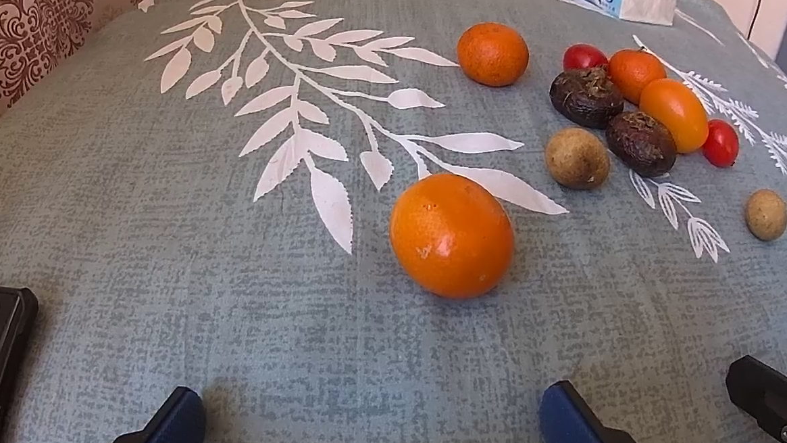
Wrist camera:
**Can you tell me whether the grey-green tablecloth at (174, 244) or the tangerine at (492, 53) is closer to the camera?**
the grey-green tablecloth

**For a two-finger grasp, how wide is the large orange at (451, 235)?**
39 millimeters

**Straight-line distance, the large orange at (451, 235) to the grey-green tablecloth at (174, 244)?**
102 millimeters

